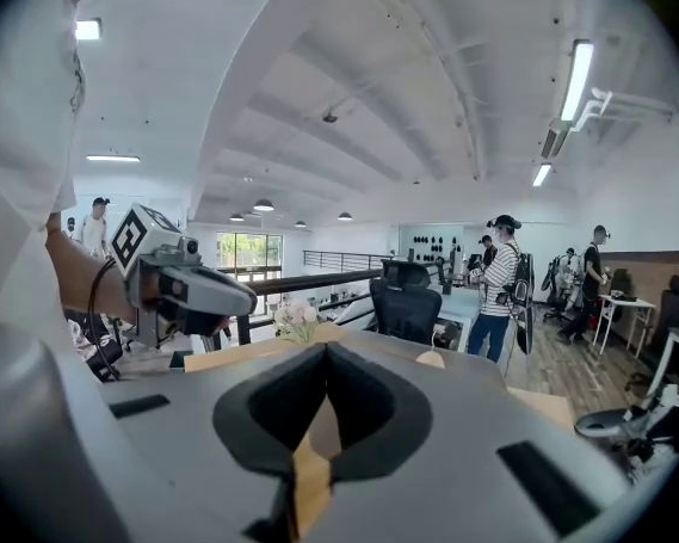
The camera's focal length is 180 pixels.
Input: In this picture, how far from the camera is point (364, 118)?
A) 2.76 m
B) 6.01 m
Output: A
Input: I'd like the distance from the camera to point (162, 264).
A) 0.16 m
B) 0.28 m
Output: A
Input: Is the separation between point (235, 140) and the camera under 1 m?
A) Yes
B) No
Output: B
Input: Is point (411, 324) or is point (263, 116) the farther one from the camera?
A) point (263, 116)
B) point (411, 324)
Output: A
